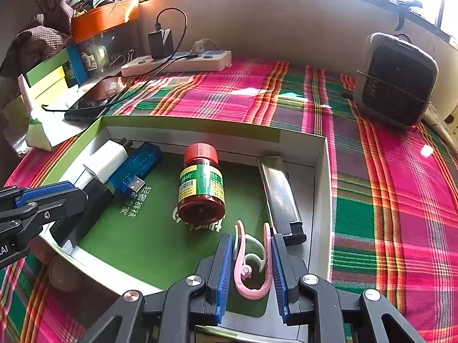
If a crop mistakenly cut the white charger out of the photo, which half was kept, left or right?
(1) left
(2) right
2

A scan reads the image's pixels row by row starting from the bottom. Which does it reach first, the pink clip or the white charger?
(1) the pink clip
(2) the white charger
1

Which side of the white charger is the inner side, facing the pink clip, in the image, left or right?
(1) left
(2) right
2

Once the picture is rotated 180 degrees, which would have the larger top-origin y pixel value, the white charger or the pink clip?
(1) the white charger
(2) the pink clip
1

